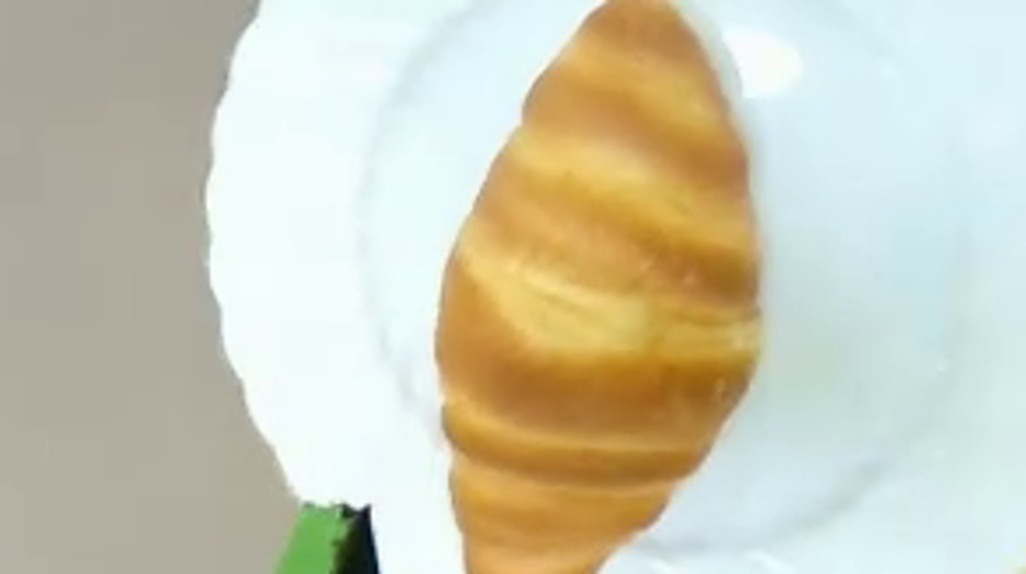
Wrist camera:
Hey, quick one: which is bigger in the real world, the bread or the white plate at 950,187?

white plate

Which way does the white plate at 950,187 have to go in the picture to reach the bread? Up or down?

down

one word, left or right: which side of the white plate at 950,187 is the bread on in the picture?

left

